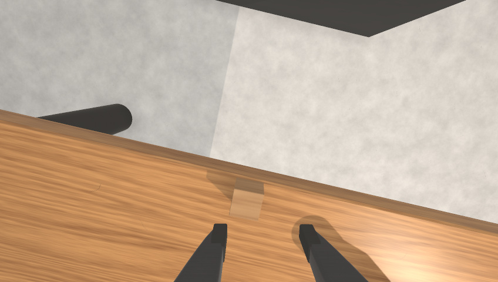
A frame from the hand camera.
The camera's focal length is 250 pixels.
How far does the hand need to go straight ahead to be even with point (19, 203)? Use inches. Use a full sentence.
The approach-axis offset between the TCP and point (19, 203) is 3 in.

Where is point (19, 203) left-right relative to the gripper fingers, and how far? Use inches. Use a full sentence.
The left/right displacement of point (19, 203) relative to the tool tip is 9 in to the left.

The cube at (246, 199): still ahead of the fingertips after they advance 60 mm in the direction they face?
no

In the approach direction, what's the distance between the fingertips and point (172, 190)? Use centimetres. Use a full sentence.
The along-axis distance from the fingertips to point (172, 190) works out to 6 cm.

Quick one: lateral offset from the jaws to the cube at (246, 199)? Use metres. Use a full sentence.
Lining my fingers up with the cube at (246, 199) takes a sideways move of 0.01 m to the left.

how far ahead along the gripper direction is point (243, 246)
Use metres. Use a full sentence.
Along the gripper's pointing direction, point (243, 246) lies ahead of the fingertips by 0.06 m.

